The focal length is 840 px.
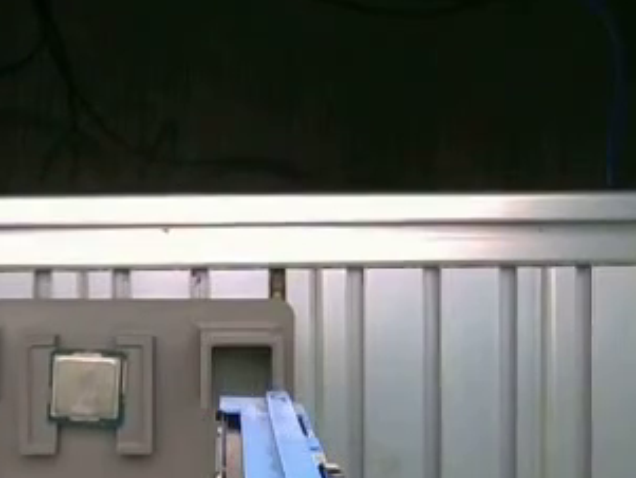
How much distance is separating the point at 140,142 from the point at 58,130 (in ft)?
0.41

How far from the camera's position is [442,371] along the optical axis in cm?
44.0

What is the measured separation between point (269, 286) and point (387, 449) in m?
0.10

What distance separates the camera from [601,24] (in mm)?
1336

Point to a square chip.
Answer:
[85, 381]

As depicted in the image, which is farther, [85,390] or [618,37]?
[618,37]

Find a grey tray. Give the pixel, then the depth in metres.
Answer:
[85,476], 0.406 metres

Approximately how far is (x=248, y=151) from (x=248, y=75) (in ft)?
0.38

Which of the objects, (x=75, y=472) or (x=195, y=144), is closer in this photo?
(x=75, y=472)

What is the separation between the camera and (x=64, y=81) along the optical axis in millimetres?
1229

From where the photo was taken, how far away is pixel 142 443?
40.1 centimetres

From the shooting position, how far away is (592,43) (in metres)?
1.33

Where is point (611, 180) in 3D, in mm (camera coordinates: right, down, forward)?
(450, -89, 1340)

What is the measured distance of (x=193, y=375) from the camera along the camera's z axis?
0.41m

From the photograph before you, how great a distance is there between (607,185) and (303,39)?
1.708ft

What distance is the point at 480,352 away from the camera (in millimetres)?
443

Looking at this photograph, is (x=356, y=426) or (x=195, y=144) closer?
(x=356, y=426)

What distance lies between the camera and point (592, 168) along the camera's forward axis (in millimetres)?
1336

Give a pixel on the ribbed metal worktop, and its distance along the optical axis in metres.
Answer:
(615, 419), 0.451 metres

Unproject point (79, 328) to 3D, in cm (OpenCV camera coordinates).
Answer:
(-11.9, 4.5, 40.5)
